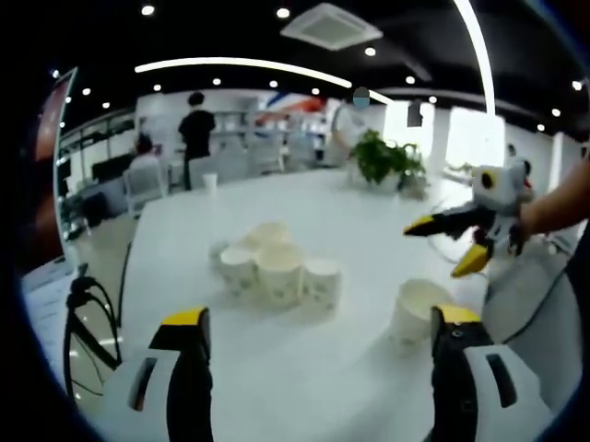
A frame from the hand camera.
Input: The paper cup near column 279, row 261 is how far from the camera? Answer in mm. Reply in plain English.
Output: Seen from the camera, the paper cup near column 279, row 261 lies at a depth of 271mm.
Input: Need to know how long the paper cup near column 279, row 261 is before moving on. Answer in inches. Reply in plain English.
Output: From one end to the other, the paper cup near column 279, row 261 is roughly 3.9in.
